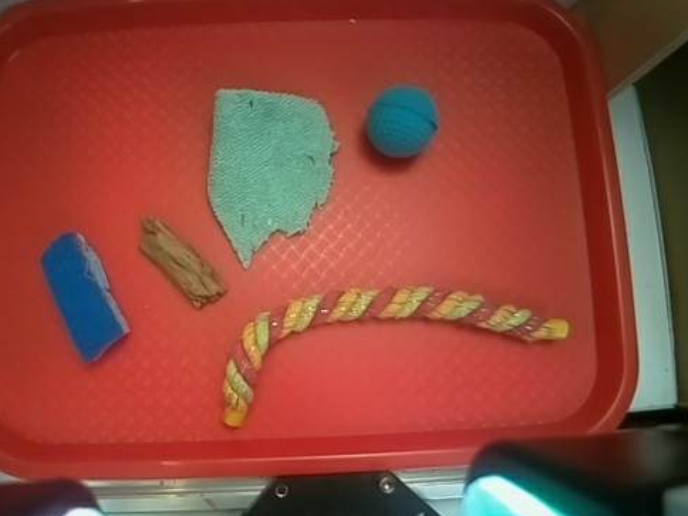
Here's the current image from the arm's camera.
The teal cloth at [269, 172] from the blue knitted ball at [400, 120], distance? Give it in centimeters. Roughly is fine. Around 8 cm, point to point.
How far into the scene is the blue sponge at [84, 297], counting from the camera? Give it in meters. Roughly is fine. Close to 0.26 m.
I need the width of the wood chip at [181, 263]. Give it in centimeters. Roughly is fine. Looks like 2 cm.
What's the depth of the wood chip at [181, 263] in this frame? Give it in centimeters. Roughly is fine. It's 26 cm away.
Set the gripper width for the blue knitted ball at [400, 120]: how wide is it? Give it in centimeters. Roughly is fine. Probably around 4 cm.
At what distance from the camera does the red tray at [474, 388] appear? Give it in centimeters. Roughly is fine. Maybe 27 cm.
